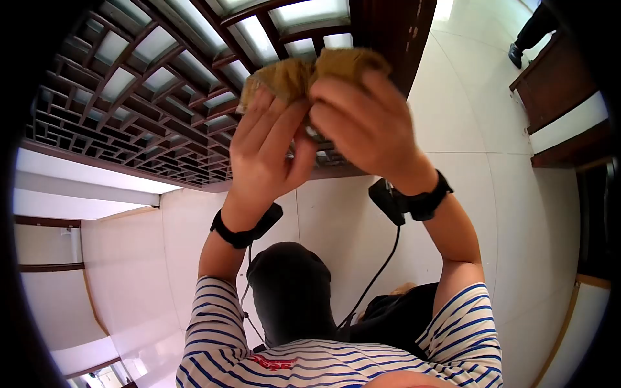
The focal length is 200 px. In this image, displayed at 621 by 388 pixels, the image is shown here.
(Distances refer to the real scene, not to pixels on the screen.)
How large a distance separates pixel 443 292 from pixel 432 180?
175mm

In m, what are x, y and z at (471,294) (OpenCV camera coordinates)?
(0.211, 0.117, 0.190)

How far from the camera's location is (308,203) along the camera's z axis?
27.87 inches

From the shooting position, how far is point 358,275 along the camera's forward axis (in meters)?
0.682

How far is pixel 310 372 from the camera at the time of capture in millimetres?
169

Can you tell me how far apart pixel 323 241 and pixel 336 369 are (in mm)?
537

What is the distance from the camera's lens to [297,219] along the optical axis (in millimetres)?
716

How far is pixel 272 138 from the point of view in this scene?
0.504 ft

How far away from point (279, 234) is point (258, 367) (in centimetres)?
56.6

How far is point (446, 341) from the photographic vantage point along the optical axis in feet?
0.595

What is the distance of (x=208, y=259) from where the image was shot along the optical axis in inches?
10.83

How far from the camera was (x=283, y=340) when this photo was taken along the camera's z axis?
0.332 metres

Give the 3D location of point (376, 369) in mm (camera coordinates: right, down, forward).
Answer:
(75, 204, 182)

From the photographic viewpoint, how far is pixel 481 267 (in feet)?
0.739

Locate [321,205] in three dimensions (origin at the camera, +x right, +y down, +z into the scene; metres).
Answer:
(0.015, -0.008, 0.701)
